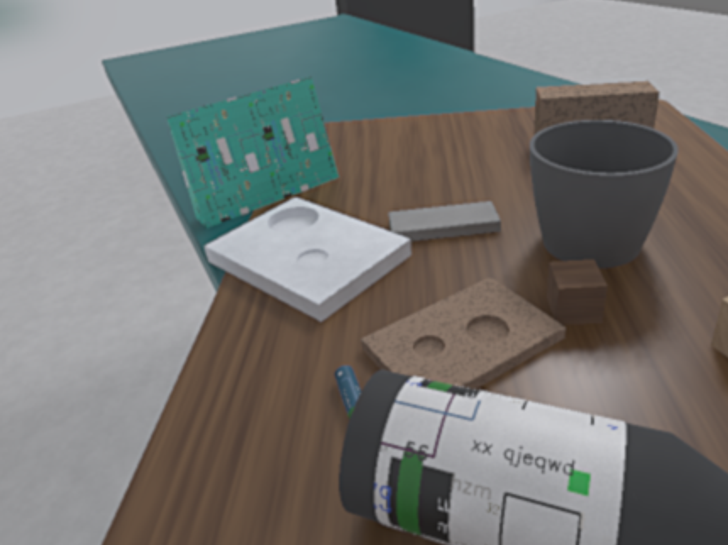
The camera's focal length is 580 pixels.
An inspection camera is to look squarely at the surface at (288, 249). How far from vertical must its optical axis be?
1°.
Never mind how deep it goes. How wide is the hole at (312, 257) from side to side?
2 cm.
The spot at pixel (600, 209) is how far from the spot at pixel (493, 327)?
10 cm.
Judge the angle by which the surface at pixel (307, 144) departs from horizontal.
76°.
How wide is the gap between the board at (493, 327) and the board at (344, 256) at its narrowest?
4 cm.
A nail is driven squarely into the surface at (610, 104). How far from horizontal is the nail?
1°.
